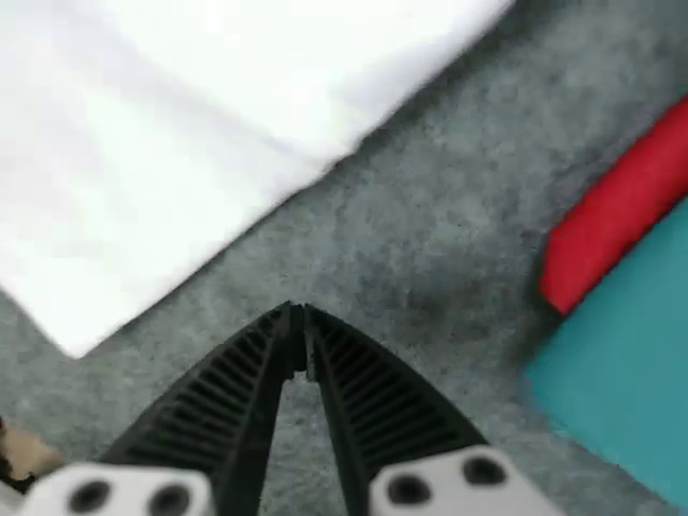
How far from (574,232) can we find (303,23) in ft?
0.252

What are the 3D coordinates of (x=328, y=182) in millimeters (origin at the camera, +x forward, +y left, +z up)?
(123, 3, 17)

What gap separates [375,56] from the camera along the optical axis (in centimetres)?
10.7

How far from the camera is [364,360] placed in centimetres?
10.7

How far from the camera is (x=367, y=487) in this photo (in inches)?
3.01

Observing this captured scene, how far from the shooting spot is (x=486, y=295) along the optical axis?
0.136 meters

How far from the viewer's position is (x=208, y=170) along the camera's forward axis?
124 mm

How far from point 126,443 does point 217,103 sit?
75mm

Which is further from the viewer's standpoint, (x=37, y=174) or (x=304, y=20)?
(x=37, y=174)

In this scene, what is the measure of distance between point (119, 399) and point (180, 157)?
93 millimetres

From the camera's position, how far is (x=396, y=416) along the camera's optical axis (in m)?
0.090

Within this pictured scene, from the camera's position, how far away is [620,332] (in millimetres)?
99

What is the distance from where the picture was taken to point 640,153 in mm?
107

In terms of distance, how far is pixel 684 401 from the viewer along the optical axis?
95 millimetres

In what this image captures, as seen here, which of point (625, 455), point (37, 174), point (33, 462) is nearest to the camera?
point (625, 455)

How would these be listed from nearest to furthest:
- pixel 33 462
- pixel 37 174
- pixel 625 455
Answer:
pixel 625 455
pixel 37 174
pixel 33 462

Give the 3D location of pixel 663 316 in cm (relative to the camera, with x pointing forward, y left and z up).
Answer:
(9.5, -6.3, -1.3)

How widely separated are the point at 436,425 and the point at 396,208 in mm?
56

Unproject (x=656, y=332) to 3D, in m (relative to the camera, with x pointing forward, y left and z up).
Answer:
(0.096, -0.062, -0.016)

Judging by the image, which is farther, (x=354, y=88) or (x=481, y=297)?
(x=481, y=297)

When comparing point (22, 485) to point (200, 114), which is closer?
point (200, 114)

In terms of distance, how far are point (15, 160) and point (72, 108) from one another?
2.4cm
